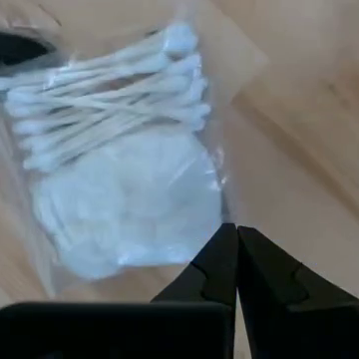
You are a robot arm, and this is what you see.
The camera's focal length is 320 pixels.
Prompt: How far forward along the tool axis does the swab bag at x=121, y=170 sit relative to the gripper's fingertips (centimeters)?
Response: 2.7 cm

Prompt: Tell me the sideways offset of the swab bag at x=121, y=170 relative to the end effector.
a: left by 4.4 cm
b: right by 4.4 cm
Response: a: left by 4.4 cm

